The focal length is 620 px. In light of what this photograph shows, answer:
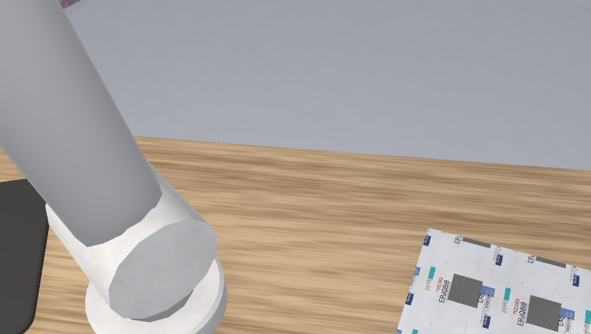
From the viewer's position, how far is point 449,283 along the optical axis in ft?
2.13

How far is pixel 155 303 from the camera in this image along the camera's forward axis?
1.779 feet

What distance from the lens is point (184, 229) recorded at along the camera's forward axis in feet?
1.68

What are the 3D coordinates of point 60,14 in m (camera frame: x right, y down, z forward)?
(-0.141, -0.092, 0.375)

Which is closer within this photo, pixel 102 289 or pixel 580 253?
pixel 102 289

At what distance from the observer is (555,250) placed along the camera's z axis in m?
0.67

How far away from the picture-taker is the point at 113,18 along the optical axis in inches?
106.10

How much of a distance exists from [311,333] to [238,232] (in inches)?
5.94

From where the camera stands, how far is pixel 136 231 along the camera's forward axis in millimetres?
490

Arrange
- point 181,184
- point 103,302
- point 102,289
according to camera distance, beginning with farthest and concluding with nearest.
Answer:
point 181,184
point 103,302
point 102,289

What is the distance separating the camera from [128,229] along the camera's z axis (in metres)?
0.49

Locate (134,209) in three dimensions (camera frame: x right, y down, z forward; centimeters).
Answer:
(-12.5, 3.3, 48.4)

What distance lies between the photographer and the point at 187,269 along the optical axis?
1.789 ft

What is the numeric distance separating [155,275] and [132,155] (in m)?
0.11

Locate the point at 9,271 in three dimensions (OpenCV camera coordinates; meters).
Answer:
(-0.310, 0.113, 0.676)

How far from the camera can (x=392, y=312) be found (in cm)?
62.9

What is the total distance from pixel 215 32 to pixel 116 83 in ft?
1.53

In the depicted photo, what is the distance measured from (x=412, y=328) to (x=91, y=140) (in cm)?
36.6

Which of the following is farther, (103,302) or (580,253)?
(580,253)

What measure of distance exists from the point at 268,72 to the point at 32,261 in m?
1.78

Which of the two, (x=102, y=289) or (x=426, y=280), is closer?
(x=102, y=289)

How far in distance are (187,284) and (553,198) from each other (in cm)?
42.8

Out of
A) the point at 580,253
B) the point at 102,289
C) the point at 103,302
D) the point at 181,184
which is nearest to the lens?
the point at 102,289
